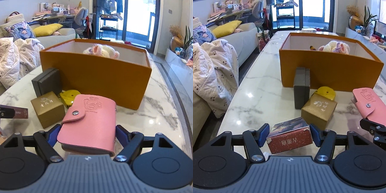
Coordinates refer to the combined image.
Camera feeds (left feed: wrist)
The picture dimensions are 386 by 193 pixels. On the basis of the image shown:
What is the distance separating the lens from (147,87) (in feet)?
1.199

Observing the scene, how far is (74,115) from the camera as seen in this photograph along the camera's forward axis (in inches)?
5.21

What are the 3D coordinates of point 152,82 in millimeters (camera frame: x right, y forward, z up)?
(220, 399, 58)

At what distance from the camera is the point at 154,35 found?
7.278 ft

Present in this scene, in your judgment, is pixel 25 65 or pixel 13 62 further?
pixel 25 65

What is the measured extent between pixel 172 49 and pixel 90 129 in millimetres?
2535

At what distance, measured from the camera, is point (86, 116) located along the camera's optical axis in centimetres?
13.5

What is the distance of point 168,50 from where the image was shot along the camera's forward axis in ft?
6.384

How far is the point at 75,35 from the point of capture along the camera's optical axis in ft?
5.018

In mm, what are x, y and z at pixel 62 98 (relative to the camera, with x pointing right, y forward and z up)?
(-84, 265, -4)

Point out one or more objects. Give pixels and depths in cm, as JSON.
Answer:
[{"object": "pink wallet", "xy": [89, 120], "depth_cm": 12.9}]

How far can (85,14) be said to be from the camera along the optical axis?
5.535 feet

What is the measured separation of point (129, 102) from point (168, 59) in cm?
243.5

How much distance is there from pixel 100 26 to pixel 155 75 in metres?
2.688

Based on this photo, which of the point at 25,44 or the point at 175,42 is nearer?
the point at 25,44

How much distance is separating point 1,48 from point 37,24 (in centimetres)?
128.1

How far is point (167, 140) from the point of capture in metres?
0.070

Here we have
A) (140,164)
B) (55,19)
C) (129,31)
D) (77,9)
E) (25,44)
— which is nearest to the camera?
(140,164)
